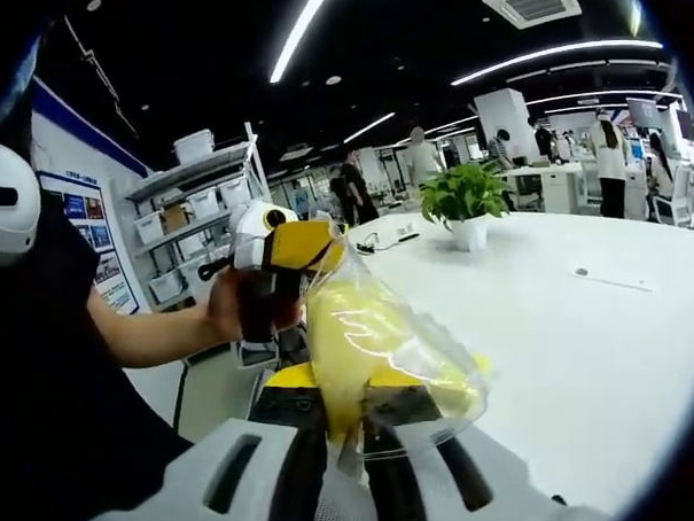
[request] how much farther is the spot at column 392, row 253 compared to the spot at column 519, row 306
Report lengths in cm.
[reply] Approx. 64.0 cm
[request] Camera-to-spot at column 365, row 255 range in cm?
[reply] Approx. 118.2 cm
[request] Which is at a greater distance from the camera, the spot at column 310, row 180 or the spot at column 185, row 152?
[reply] The spot at column 310, row 180
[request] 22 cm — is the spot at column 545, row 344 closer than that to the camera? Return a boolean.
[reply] False
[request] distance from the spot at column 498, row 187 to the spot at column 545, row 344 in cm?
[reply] Approx. 58.1 cm
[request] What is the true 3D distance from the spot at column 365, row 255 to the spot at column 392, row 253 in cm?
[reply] Approx. 15.3 cm
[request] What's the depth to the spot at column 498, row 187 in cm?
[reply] Approx. 69.4 cm
